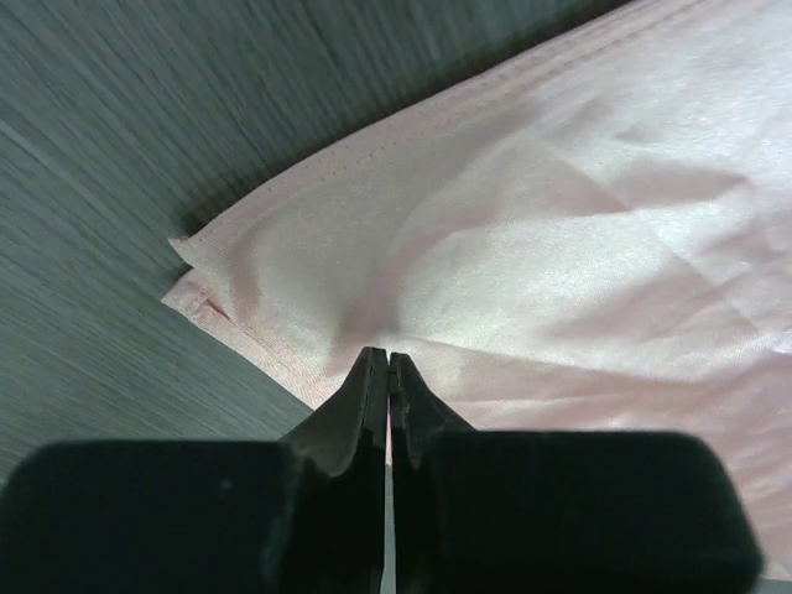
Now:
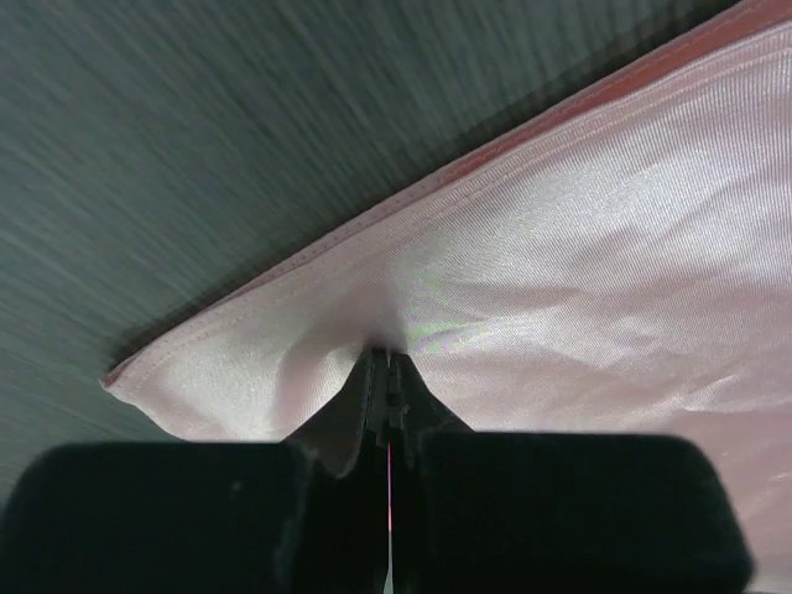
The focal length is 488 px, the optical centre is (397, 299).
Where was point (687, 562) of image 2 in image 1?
on the gripper
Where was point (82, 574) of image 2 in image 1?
on the gripper
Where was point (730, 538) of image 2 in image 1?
on the gripper
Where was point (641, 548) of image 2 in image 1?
on the gripper
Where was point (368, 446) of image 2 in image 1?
on the gripper
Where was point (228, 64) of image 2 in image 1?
out of view
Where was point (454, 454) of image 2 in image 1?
on the gripper
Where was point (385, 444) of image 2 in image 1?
on the gripper
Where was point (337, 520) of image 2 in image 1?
on the gripper
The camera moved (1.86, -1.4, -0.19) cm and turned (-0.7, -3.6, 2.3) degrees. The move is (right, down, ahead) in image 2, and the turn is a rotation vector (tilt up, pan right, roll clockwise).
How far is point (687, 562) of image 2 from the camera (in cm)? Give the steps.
In image 1: it moves with the camera, so can't triangulate
Depth: about 2.9 cm
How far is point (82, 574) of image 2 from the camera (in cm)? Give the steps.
In image 1: it moves with the camera, so can't triangulate
Depth: about 2.9 cm
